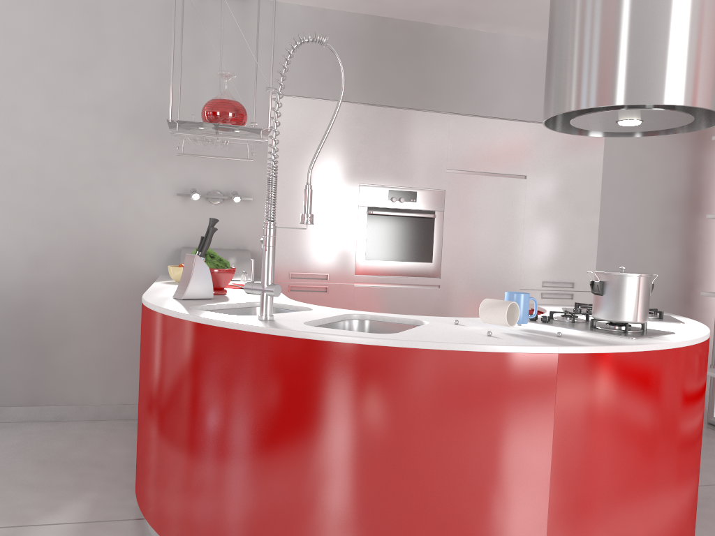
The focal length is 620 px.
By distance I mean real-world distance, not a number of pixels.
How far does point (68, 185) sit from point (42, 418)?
1.36m

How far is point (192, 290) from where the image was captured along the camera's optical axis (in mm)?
2436

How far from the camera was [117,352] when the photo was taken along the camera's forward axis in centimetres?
371

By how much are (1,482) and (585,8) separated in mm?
3074

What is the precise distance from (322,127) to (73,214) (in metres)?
1.59

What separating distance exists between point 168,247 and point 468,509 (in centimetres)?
263

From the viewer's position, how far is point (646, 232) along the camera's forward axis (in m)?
4.58

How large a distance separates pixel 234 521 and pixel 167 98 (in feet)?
8.74

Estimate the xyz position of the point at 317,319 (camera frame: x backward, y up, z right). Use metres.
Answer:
(-2.05, -0.17, -0.13)

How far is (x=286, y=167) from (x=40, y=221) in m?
1.47

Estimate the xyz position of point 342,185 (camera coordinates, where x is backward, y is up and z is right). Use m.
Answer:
(-3.99, 0.53, -0.10)

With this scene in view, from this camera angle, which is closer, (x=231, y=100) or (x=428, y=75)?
(x=231, y=100)

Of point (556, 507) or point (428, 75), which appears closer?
point (556, 507)

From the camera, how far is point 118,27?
11.9 feet

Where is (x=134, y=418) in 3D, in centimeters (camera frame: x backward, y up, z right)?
(-374, -91, -135)

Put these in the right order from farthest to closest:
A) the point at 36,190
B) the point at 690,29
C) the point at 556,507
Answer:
the point at 36,190 > the point at 690,29 > the point at 556,507

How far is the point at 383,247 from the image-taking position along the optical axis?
161 inches

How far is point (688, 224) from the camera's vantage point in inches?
184

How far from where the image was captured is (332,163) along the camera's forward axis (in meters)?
3.97

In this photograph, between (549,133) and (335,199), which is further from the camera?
(549,133)

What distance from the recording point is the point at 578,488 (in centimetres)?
177

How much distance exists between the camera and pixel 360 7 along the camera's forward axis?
386 cm

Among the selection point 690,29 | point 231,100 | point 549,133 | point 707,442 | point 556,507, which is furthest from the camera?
point 549,133
